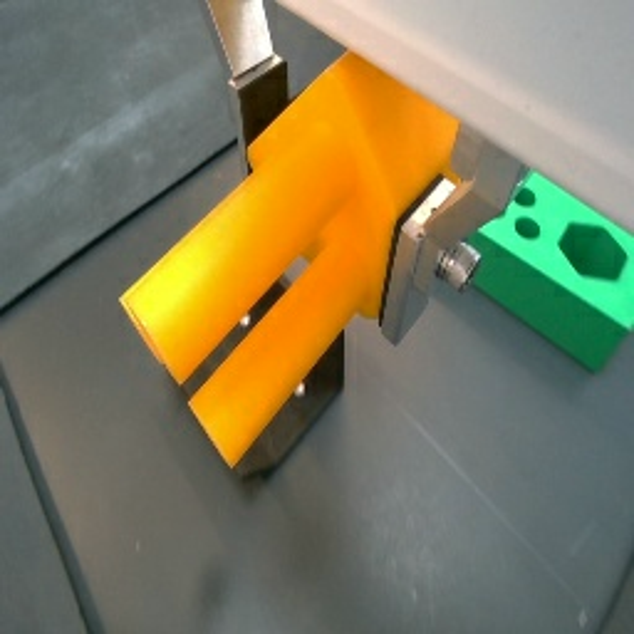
**Question:** Tell me how far into the scene point column 16, row 300 sits, measured from the camera. (Unit: meters)
**Answer:** Approximately 0.401 meters.

**Question:** How far off is point column 258, row 115 from point column 182, row 308 (meters)?
**Answer:** Approximately 0.076 meters.

**Question:** Point column 182, row 308 closer than point column 40, row 112?
**Answer:** Yes.

**Question:** From where this photo was taken, how far away is point column 258, row 115 (meters)?
**Answer:** Approximately 0.150 meters.

**Question:** Tell me if point column 345, row 439 is beyond 0.1 meters from the camera.
**Answer:** Yes.

**Question:** Tell me the distance between point column 16, row 300 and point column 345, row 439. (Unit: meters)
**Answer:** Approximately 0.359 meters.

